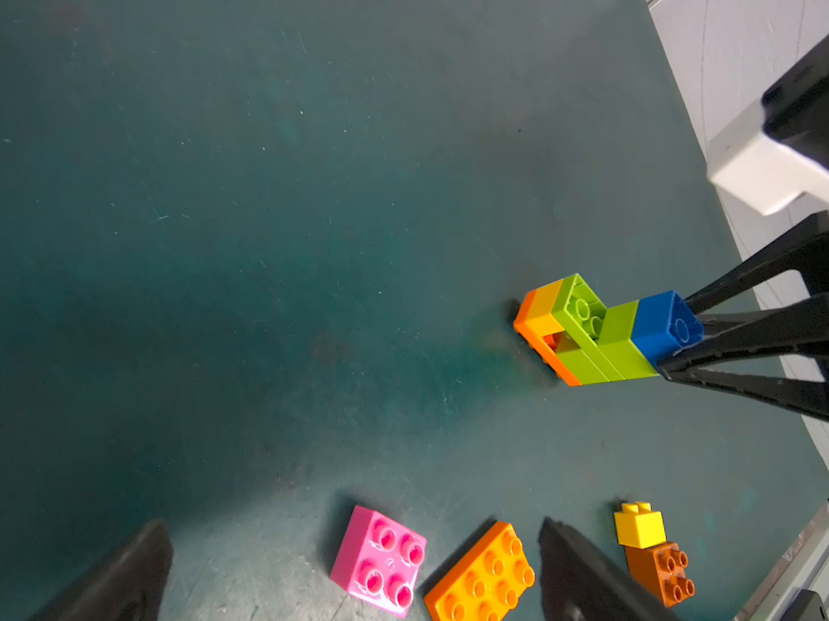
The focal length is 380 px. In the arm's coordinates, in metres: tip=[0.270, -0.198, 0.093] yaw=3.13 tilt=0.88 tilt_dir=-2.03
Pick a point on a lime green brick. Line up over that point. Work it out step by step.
Lime green brick: at (623, 353)
Where the gripper would land: (272, 509)
Offset right in the picture: about 0.187 m
Offset up in the picture: about 0.073 m
Picture right, in the arm's axes = (cos(yaw), sin(yaw)) = (cos(3.13), sin(3.13)) = (-1.000, 0.012)
Picture up, in the arm's axes = (-sin(yaw), cos(yaw)) = (-0.012, -1.000)
Move = offset right * picture right + offset up * picture up = 0.187 * (-1.000, 0.012) + 0.073 * (-0.012, -1.000) = (-0.188, -0.071) m
New position = tip + move = (0.270, -0.198) + (-0.188, -0.071) = (0.082, -0.269) m
Distance to move = sqrt((-0.188)^2 + (-0.071)^2) = 0.201 m
Lined up already (within 0.02 m)? 0.201 >= 0.02, so no
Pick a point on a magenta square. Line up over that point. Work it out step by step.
Magenta square: at (381, 555)
Where the gripper would land: (272, 509)
Offset right in the picture: about 0.044 m
Offset up in the picture: about -0.017 m
Picture right, in the arm's axes = (cos(yaw), sin(yaw)) = (cos(3.13), sin(3.13)) = (-1.000, 0.012)
Picture up, in the arm's axes = (-sin(yaw), cos(yaw)) = (-0.012, -1.000)
Move = offset right * picture right + offset up * picture up = 0.044 * (-1.000, 0.012) + (-0.017) * (-0.012, -1.000) = (-0.044, 0.018) m
New position = tip + move = (0.270, -0.198) + (-0.044, 0.018) = (0.226, -0.180) m
Distance to move = sqrt((-0.044)^2 + 0.018^2) = 0.048 m
Lined up already (within 0.02 m)? 0.048 >= 0.02, so no
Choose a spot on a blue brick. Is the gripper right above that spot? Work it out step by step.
Blue brick: at (668, 328)
Where the gripper would land: (272, 509)
Offset right in the picture: about 0.184 m
Offset up in the picture: about 0.080 m
Picture right, in the arm's axes = (cos(yaw), sin(yaw)) = (cos(3.13), sin(3.13)) = (-1.000, 0.012)
Picture up, in the arm's axes = (-sin(yaw), cos(yaw)) = (-0.012, -1.000)
Move = offset right * picture right + offset up * picture up = 0.184 * (-1.000, 0.012) + 0.080 * (-0.012, -1.000) = (-0.185, -0.078) m
New position = tip + move = (0.270, -0.198) + (-0.185, -0.078) = (0.085, -0.276) m
Distance to move = sqrt((-0.185)^2 + (-0.078)^2) = 0.201 m
Lined up (within 0.02 m)? 0.201 >= 0.02, so no
